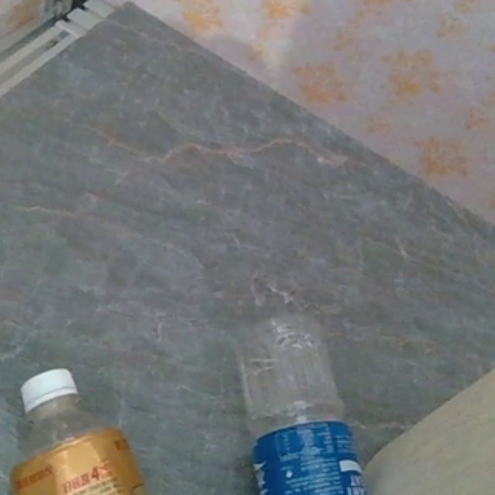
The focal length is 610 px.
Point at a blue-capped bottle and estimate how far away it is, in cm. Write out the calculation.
Pixel: (307, 464)
Edge pixels: (254, 447), (345, 422)
Span in pixels = √((345 − 254)² + (447 − 422)²) = 94 px
Real span ≈ 5.8 cm
Depth = focal length × real span ÷ span in pixels = 610 × 5.8 ÷ 94 = 37.6 cm
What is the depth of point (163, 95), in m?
0.586
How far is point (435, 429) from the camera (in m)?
0.348
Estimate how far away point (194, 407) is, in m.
0.412
